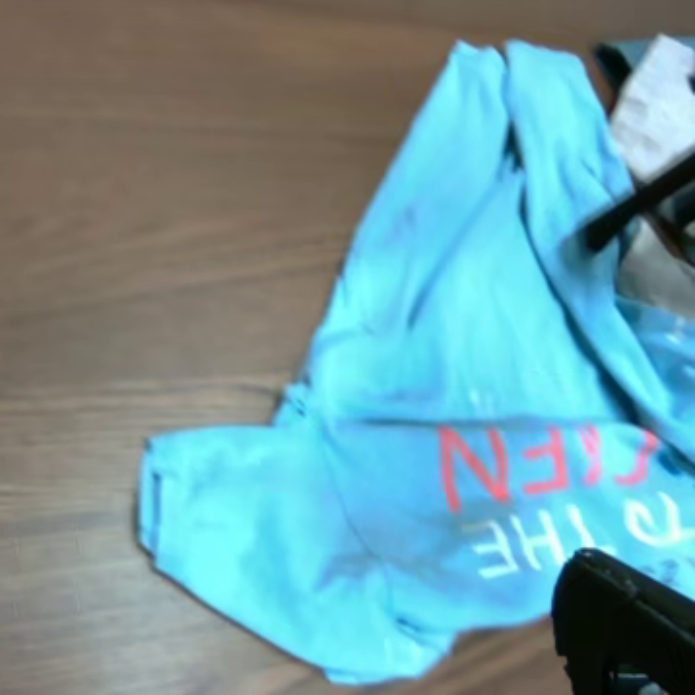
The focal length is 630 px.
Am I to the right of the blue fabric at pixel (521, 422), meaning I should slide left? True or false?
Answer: false
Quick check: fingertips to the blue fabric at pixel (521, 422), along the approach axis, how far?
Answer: Approx. 296 mm.
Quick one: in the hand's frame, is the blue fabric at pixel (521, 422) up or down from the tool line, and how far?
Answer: Down by 165 mm.
